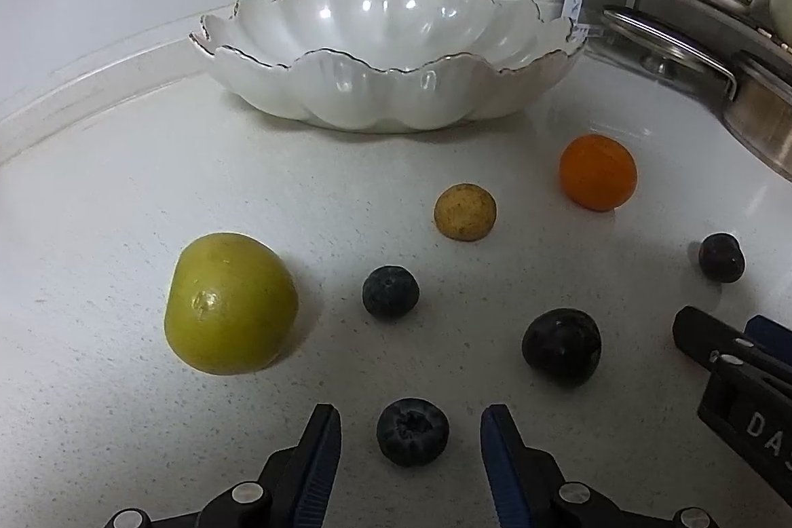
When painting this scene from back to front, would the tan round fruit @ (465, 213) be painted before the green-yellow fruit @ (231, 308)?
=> Yes
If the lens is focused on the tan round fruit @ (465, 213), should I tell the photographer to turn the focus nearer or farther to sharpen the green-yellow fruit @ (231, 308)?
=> Nearer
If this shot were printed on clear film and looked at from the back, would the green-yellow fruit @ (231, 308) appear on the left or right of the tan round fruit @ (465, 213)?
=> Right
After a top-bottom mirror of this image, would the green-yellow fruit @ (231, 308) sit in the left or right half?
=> Left
